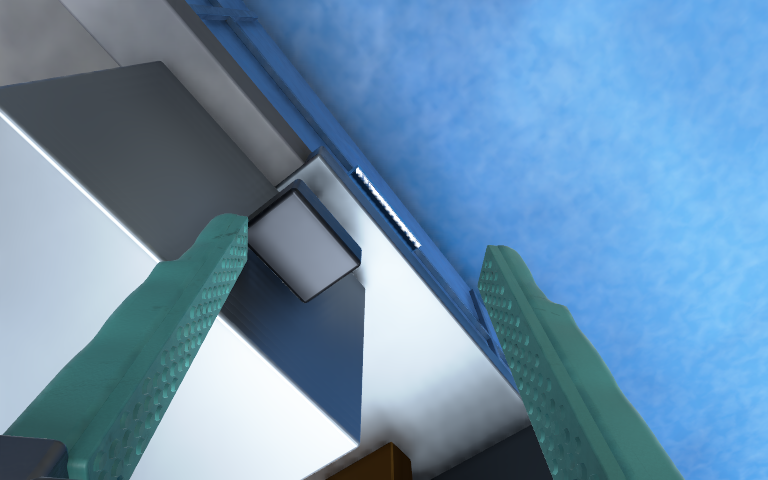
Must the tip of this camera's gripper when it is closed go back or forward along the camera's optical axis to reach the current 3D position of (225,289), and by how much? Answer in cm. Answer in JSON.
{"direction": "back", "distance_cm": 2.9}

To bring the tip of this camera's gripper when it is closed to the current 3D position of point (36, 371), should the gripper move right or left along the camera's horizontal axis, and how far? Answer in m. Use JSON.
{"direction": "left", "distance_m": 0.110}

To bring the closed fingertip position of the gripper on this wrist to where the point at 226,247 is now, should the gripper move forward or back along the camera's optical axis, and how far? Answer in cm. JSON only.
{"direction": "back", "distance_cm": 2.9}

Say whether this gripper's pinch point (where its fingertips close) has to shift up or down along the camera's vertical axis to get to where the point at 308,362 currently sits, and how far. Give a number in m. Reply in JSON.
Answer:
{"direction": "down", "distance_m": 0.042}

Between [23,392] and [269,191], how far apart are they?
0.130 meters

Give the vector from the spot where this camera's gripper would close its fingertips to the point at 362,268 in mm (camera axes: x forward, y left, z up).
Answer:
(113, 7, -12)

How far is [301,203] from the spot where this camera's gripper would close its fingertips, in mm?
31

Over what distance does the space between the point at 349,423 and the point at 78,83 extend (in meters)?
0.152

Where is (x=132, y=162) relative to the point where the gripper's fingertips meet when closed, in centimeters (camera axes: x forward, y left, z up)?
(-0.5, 7.9, 3.0)

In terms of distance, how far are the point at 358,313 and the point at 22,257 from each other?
14.7 cm

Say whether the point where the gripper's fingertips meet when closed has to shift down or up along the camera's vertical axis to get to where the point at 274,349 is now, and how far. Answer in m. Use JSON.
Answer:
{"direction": "down", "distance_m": 0.034}

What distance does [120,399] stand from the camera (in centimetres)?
8.2

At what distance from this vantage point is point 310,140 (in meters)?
0.802

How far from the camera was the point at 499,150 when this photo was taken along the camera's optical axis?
115.0cm

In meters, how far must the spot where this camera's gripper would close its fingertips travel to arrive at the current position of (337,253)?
0.021

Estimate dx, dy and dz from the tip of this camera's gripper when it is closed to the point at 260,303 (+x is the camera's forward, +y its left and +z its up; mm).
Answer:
(10, 39, -19)

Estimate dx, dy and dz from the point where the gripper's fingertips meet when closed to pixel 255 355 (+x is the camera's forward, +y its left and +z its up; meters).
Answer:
(-0.007, 0.037, -0.034)

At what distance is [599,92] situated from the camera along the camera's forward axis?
3.609ft

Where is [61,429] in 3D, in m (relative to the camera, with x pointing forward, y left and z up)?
(0.074, 0.049, -0.029)

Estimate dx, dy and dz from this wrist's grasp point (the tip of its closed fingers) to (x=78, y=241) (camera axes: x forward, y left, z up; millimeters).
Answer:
(-25, 84, 4)
